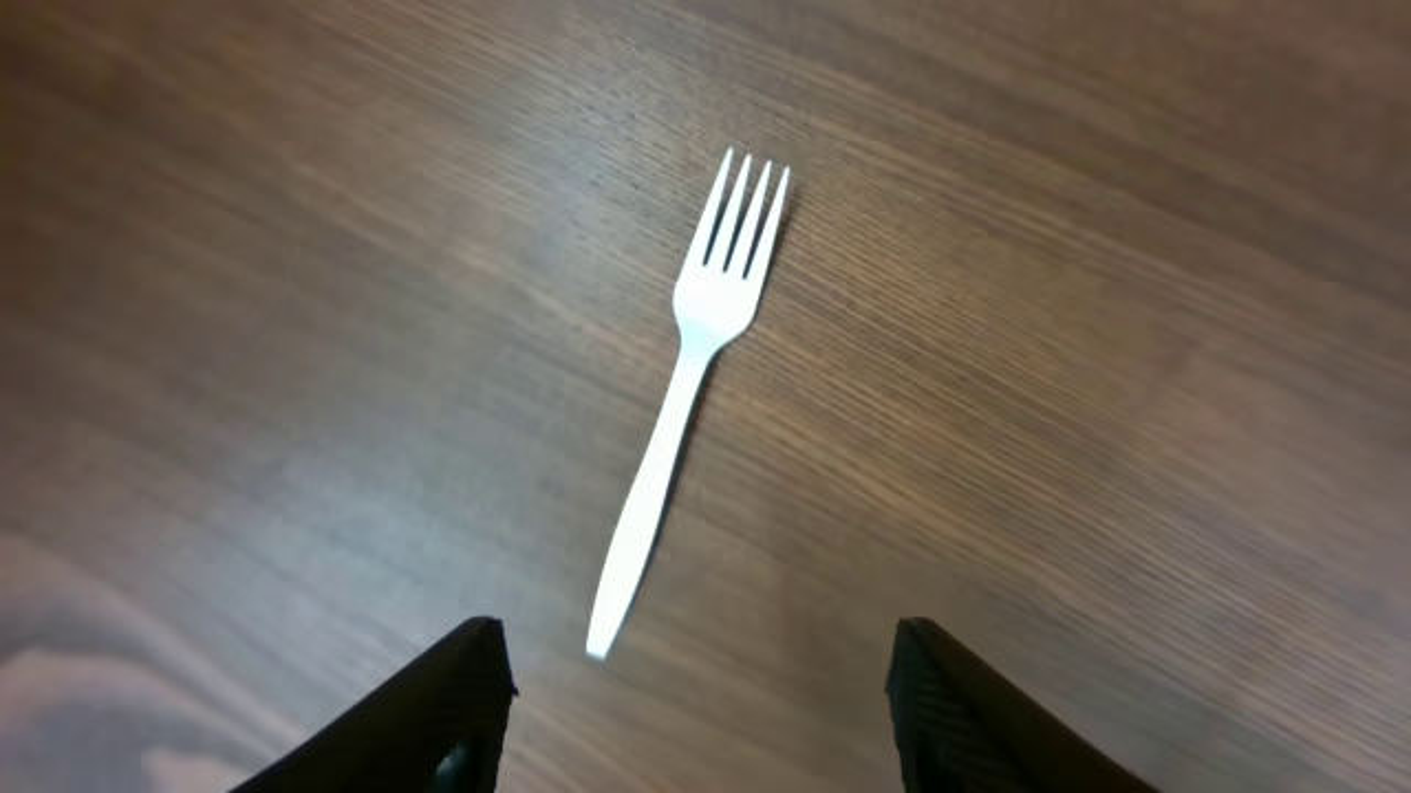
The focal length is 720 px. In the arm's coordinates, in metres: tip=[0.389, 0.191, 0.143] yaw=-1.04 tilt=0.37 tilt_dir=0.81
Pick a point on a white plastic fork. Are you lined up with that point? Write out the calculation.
White plastic fork: at (722, 274)
Where the gripper would land: (752, 452)
Gap right in the image ≈ -0.011 m
Gap up in the image ≈ 0.061 m
Image right, in the arm's axes = (cos(yaw), sin(yaw)) = (cos(-1.04), sin(-1.04)) = (0.506, -0.862)
Image up, in the arm's axes = (-sin(yaw), cos(yaw)) = (0.862, 0.506)
Move = gap right * image right + gap up * image up = -0.011 * (0.506, -0.862) + 0.061 * (0.862, 0.506) = (0.047, 0.040) m
New position = tip + move = (0.389, 0.191) + (0.047, 0.040) = (0.436, 0.231) m
Distance to move = sqrt(0.047^2 + 0.040^2) = 0.062 m
Lined up (within 0.02 m)? 0.062 >= 0.02, so no
